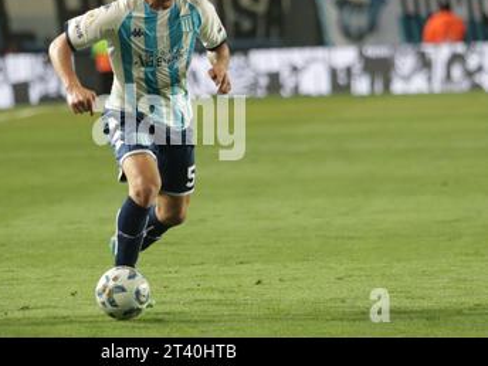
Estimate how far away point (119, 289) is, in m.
16.594
